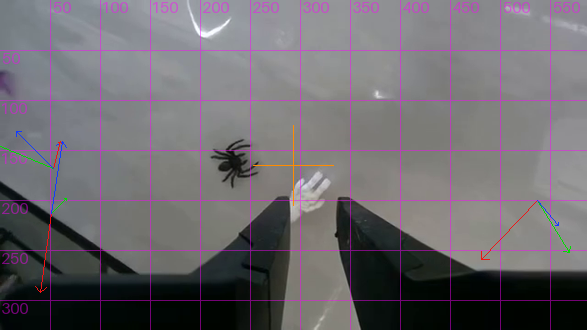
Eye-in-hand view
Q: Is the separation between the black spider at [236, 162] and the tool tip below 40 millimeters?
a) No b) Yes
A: a
